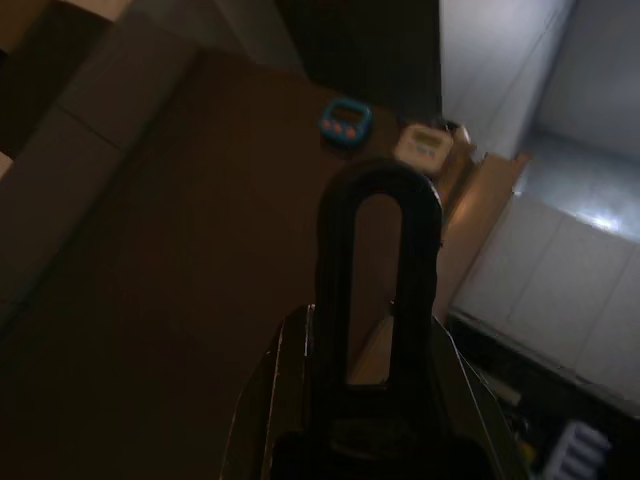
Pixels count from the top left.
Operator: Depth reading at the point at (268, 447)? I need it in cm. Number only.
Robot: 6.5
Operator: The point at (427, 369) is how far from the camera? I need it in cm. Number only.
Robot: 8.0
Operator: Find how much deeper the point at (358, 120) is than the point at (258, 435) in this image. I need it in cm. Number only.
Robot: 51.1
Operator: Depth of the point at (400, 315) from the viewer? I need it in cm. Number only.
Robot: 8.0
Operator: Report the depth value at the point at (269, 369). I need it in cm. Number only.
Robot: 8.0
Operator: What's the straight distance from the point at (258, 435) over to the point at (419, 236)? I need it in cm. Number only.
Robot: 4.5
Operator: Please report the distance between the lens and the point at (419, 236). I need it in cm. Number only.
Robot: 7.5
